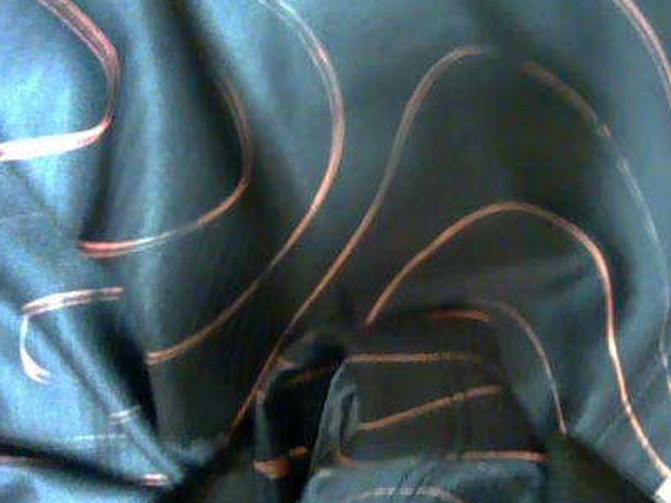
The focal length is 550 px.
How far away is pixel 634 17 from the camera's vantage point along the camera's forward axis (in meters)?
0.084

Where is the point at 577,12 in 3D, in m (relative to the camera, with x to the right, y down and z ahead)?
(0.040, -0.039, 0.085)

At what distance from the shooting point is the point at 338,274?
0.104m

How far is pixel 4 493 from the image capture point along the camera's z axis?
0.429ft

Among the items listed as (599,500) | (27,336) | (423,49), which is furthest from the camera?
(27,336)

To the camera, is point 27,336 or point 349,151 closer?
point 349,151

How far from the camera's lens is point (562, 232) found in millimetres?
95

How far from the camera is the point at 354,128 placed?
0.096 metres

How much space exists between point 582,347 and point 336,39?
0.074m

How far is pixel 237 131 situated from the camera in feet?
0.325

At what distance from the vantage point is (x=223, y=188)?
0.102 metres

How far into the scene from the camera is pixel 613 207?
0.307ft

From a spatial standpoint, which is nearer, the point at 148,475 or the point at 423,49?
the point at 423,49

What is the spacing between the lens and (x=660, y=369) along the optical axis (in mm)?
102

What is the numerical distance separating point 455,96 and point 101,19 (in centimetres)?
6.1

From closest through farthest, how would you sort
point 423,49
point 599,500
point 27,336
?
point 599,500
point 423,49
point 27,336

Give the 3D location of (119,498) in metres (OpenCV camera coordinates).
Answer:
(-0.047, 0.055, 0.127)

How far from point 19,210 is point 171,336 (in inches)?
1.42

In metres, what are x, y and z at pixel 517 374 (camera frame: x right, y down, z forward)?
(0.036, 0.024, 0.102)

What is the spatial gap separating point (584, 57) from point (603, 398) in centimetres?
6.6

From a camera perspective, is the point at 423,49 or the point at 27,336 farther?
the point at 27,336

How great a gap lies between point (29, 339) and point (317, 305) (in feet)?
0.196
